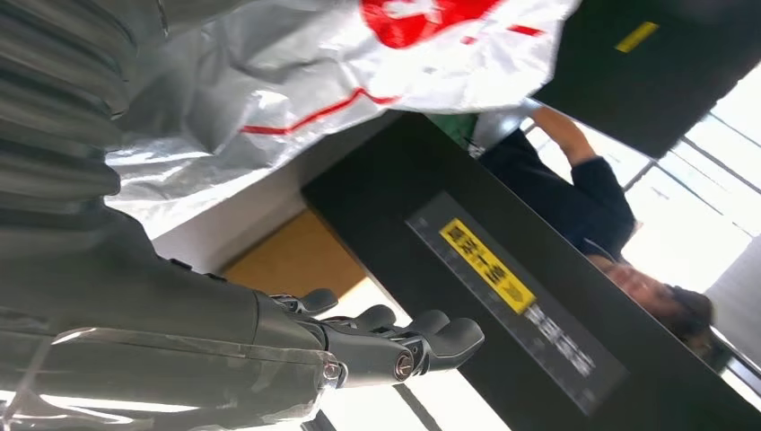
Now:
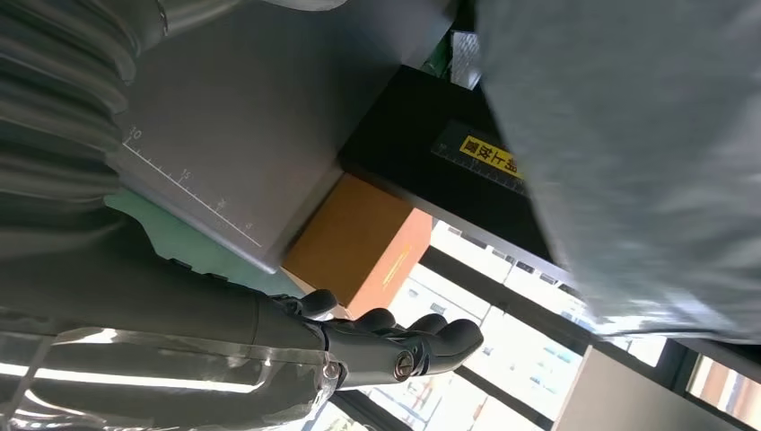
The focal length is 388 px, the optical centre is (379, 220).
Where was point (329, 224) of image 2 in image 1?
[270, 264]
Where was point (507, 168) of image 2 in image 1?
[488, 275]
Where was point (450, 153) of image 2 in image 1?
[428, 233]
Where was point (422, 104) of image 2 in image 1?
[416, 162]
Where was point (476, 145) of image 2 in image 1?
[460, 234]
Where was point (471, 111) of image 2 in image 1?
[470, 190]
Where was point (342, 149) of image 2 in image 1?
[307, 185]
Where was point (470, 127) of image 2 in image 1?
[462, 209]
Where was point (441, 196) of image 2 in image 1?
[399, 283]
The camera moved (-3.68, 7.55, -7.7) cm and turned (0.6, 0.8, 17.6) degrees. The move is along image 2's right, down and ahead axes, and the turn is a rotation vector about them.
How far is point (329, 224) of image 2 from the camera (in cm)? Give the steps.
Same point in image 1: (270, 264)
Lens distortion: small
Without the rotation = (270, 264) rotated by (-0.6, -0.8, -17.6) degrees = (283, 300)
Disparity in y = 300 - 224 = 76 px
Pixels from centre = 300 - 220 = 80 px
Depth = (focal length × move down - pixels from centre × move ahead) / disparity = (388 × 7.55 - 80 × (-7.7)) / 76 = (2929.4 - (-616)) / 76 = 3545.4 / 76 = 46.6 cm
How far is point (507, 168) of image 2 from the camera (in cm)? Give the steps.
Same point in image 1: (488, 275)
Lens distortion: small
Without the rotation = (488, 275) rotated by (-0.6, -0.8, -17.6) degrees = (494, 244)
Disparity in y = 244 - 168 = 76 px
Pixels from centre = 244 - 220 = 24 px
Depth = (focal length × move down - pixels from centre × move ahead) / disparity = (388 × 7.55 - 24 × (-7.7)) / 76 = (2929.4 - (-184.8)) / 76 = 3114.2 / 76 = 41.0 cm
